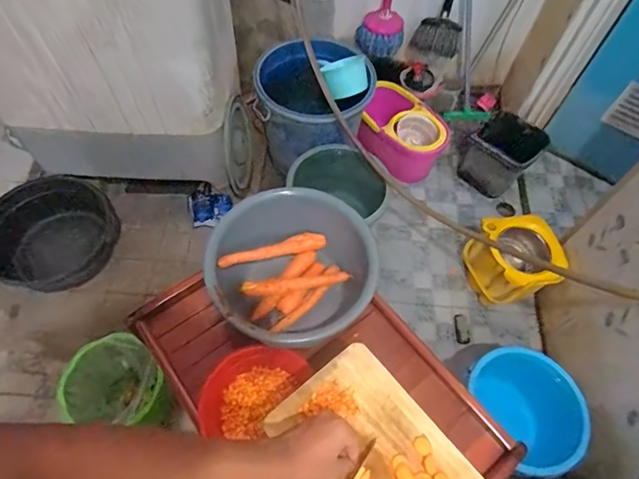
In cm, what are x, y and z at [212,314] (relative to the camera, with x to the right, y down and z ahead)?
(-21.6, 15.3, 85.4)

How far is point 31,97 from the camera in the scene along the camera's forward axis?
1221mm

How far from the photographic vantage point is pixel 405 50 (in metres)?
1.840

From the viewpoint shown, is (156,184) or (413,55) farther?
(413,55)

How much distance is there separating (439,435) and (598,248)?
0.958 meters

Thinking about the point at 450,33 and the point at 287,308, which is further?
the point at 450,33

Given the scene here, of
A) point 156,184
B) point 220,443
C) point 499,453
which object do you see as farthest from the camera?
point 156,184

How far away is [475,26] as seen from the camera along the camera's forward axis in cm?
180.0

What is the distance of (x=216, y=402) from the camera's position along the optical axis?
2.469 ft

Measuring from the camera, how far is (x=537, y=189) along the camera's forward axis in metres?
1.783

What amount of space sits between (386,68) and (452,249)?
0.877 m

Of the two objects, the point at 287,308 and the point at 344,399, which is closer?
the point at 344,399

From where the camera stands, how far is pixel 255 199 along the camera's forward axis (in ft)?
2.695

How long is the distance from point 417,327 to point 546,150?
0.981 m

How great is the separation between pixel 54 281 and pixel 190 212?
520 millimetres

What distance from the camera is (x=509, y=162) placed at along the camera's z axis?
171.1 centimetres

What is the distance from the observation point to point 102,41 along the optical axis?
1.081 metres

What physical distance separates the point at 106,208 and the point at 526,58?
75.48 inches

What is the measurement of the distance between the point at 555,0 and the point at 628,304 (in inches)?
50.95

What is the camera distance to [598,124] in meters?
1.658

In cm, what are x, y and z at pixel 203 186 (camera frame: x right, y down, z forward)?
(-45.1, -20.7, 163.7)

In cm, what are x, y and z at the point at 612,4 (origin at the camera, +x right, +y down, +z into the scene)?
(94.3, -75.7, 136.0)

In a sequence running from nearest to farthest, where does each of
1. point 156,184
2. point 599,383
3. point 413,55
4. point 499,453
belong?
point 499,453
point 599,383
point 156,184
point 413,55
